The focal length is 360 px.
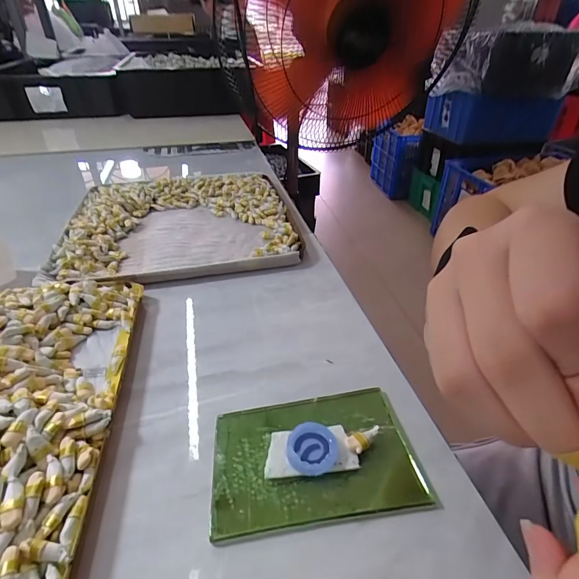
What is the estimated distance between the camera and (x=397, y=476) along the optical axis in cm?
18.5

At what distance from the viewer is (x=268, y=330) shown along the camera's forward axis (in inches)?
10.84

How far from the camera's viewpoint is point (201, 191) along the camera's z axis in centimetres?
46.3

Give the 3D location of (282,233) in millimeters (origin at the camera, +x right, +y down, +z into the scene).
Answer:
(-8, -59, 384)

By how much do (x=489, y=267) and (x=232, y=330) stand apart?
0.636 ft

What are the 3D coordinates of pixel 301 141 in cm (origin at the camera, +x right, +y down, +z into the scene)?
(2.5, -31.7, 77.5)

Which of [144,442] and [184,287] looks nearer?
[144,442]

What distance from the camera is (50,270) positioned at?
31.8 centimetres

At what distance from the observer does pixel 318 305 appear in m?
0.301

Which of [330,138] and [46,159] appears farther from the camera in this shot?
[330,138]

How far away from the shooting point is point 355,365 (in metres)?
0.247

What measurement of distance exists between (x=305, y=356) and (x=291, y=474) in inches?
3.37

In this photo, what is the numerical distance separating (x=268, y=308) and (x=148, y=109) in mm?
739

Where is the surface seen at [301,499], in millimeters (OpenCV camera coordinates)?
(6, 101, 174)

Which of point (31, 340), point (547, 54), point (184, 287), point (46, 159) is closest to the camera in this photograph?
point (31, 340)

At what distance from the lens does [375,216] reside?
184.7cm

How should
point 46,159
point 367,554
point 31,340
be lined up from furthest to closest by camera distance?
1. point 46,159
2. point 31,340
3. point 367,554

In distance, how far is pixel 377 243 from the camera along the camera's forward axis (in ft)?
6.017

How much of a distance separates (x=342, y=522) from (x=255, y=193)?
1.224 feet

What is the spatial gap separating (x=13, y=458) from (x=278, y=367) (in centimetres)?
14.5

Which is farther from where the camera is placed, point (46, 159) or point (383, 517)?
point (46, 159)

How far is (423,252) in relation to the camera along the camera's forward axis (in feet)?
6.185

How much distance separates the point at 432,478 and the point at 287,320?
142mm
